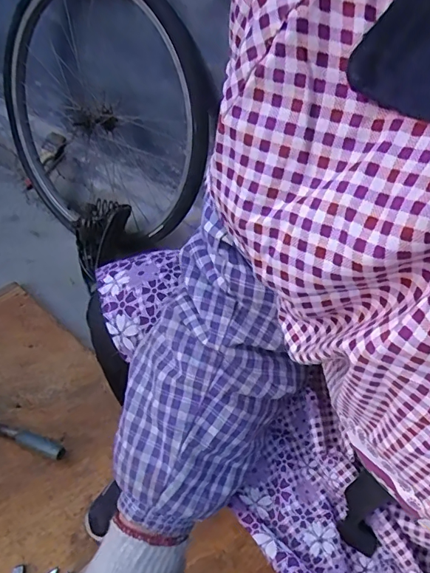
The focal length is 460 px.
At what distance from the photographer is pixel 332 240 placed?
0.163m

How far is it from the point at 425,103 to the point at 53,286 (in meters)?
1.131

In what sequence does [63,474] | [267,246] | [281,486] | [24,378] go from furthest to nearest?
[24,378] > [63,474] > [281,486] > [267,246]

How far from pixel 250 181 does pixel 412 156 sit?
62 millimetres

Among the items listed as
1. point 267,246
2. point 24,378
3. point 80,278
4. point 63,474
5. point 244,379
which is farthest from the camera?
point 80,278

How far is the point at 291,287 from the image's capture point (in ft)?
0.609

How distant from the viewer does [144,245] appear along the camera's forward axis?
1.160 meters

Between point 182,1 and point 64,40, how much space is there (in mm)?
425

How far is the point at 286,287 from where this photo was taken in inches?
7.39

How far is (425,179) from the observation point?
0.140 m

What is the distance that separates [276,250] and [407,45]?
8.0 centimetres

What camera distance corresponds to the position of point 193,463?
344 mm

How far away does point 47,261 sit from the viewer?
122.0 centimetres

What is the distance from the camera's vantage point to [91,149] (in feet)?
4.203

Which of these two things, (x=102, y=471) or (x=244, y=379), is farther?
(x=102, y=471)

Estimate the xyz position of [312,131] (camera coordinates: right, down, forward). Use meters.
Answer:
(0.036, -0.057, 0.170)

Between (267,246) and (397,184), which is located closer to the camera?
(397,184)

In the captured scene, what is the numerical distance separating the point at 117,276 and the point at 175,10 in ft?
2.403

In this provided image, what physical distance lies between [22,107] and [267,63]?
1406 millimetres

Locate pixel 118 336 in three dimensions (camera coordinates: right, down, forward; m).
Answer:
(-0.087, 0.045, 0.411)

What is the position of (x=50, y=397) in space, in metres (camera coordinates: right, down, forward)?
(-0.325, 0.221, 0.898)

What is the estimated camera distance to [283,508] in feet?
1.295

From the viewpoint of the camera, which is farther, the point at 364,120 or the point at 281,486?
the point at 281,486
